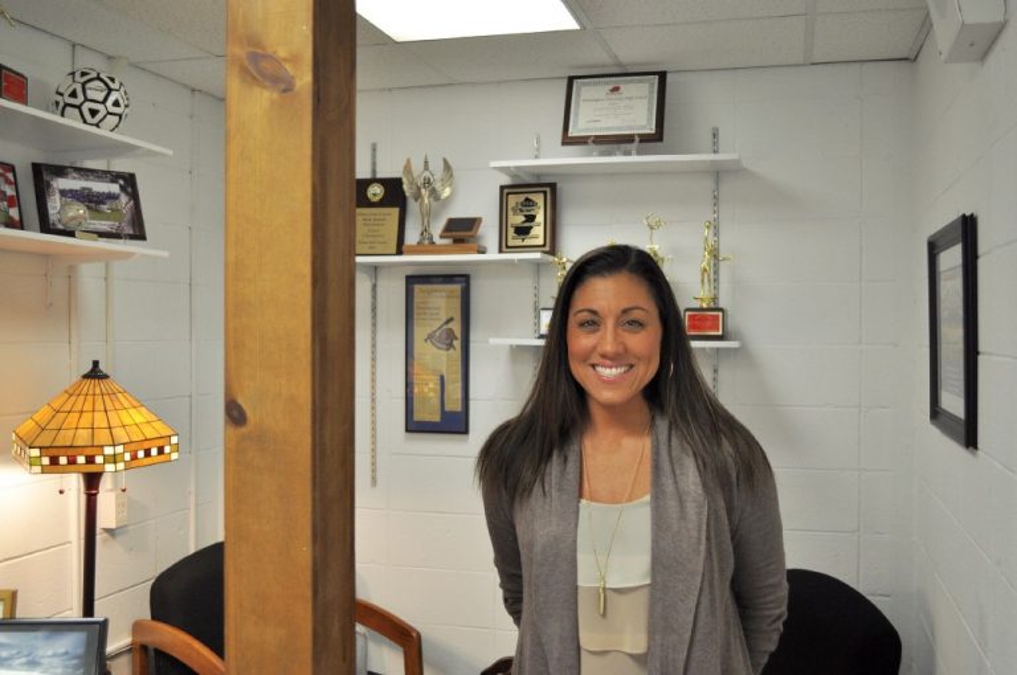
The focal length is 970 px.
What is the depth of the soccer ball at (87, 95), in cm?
260.2
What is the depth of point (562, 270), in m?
3.28
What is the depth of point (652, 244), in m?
3.26
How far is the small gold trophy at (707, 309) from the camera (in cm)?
313.5
